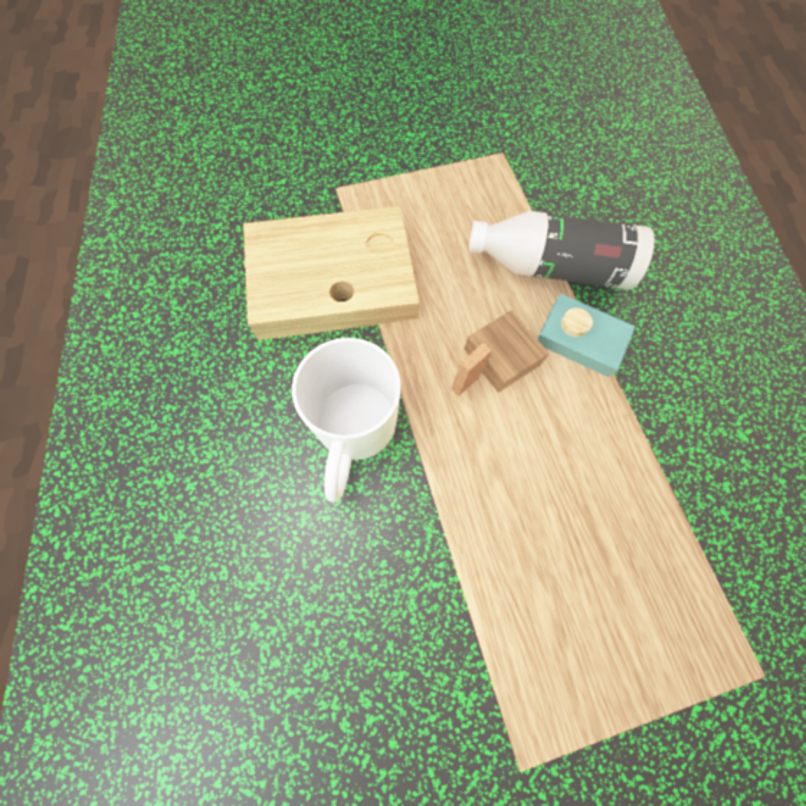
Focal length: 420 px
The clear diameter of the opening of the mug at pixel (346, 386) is 7.8 centimetres.
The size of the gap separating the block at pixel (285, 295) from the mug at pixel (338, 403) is 6.3 centimetres.
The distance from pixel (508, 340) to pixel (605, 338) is 10.1 centimetres.
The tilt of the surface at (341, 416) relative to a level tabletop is 0 deg.
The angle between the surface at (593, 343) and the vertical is 90 deg.
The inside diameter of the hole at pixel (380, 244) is 2.9 centimetres.
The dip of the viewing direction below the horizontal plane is 71 deg.
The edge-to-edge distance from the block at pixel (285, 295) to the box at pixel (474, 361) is 8.1 centimetres.
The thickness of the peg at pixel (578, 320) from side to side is 2.8 centimetres.
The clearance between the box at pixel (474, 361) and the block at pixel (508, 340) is 0.6 centimetres.
